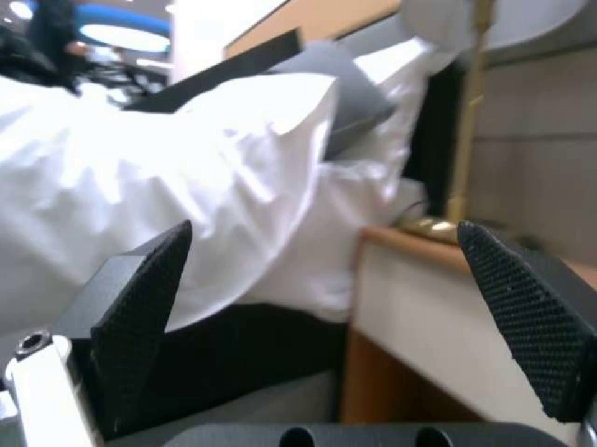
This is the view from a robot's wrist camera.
Query: The point at (76, 158) to the point at (199, 257), how far?
A. 5.2 centimetres
B. 17.5 centimetres
C. 11.7 centimetres
D. 7.8 centimetres
Result: B.
Query: From the point at (589, 249), how far is the point at (353, 132)?
A. 49.9 centimetres
B. 98.7 centimetres
Result: A.
Query: The point at (24, 184) or the point at (589, 249): which one is farther away from the camera?
A. the point at (589, 249)
B. the point at (24, 184)
Result: A.
